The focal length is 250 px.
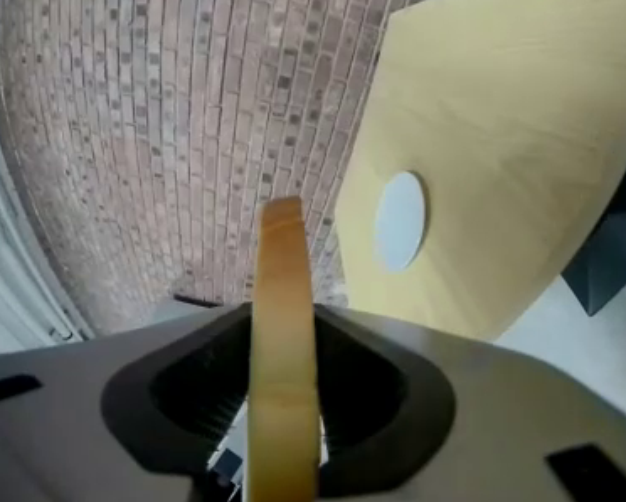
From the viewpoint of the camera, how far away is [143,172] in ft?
3.139

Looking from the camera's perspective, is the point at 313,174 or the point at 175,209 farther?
the point at 175,209

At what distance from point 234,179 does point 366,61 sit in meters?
0.691

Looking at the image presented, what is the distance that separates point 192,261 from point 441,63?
4.740 feet

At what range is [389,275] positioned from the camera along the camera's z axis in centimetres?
45.0

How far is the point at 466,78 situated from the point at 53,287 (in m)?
2.838

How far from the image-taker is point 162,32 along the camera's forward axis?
56.1 cm

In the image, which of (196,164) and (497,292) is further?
(196,164)

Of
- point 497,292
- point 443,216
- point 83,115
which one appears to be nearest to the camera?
point 497,292

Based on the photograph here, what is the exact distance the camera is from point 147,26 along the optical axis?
20.99 inches

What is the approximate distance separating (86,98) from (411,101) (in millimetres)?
1216

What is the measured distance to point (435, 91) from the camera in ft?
1.081

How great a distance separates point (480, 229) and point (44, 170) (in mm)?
1825

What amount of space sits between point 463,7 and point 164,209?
1310 millimetres

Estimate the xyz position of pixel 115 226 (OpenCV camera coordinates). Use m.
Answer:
(-1.111, -0.085, 1.193)

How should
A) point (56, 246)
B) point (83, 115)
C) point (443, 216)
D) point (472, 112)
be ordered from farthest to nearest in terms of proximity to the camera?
point (56, 246) > point (83, 115) > point (443, 216) > point (472, 112)

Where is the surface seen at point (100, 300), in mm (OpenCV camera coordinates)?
(-1794, 531, 1804)

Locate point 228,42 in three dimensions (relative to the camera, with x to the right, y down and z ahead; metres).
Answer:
(-0.270, -0.671, 0.619)

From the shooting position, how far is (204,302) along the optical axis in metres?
1.673

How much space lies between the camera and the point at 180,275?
1472 mm

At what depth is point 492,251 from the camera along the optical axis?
0.239 m

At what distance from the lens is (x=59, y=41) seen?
0.486 meters

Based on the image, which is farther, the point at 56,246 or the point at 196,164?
the point at 56,246
